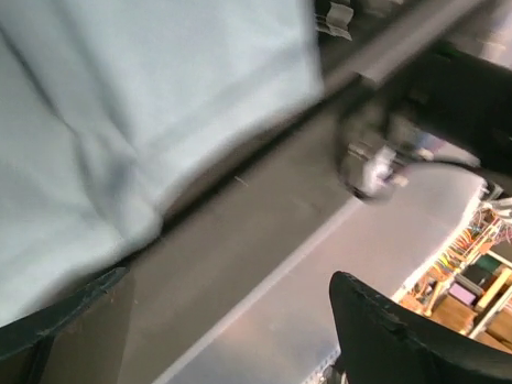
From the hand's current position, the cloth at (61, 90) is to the left.
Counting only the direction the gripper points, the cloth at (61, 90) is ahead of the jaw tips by six centimetres.
